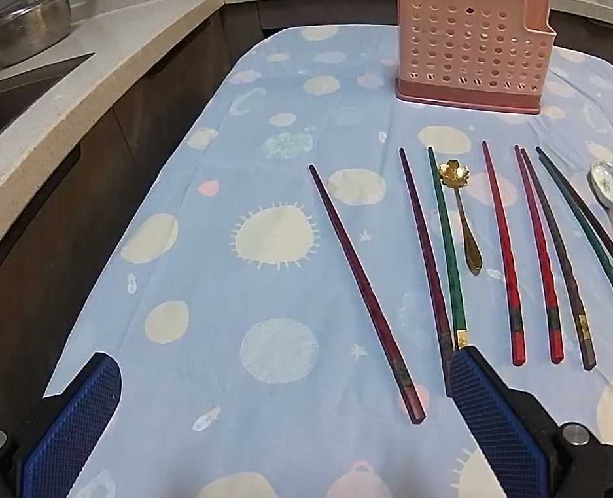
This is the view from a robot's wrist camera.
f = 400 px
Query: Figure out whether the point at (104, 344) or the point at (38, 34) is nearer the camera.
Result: The nearer one is the point at (104, 344).
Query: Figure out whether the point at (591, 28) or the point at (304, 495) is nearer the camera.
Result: The nearer one is the point at (304, 495).
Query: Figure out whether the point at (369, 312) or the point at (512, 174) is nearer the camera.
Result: The nearer one is the point at (369, 312).
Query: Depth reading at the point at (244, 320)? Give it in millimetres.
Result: The point at (244, 320) sits about 259 millimeters away.
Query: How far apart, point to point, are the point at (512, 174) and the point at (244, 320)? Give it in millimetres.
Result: Close to 272 millimeters.
